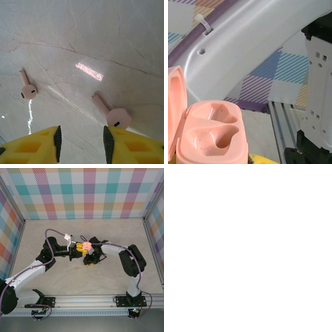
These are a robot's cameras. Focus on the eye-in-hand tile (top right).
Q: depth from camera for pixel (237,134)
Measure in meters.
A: 0.08 m.
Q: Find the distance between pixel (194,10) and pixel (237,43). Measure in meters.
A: 0.51 m.
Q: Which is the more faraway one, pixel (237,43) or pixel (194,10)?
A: Pixel (194,10).
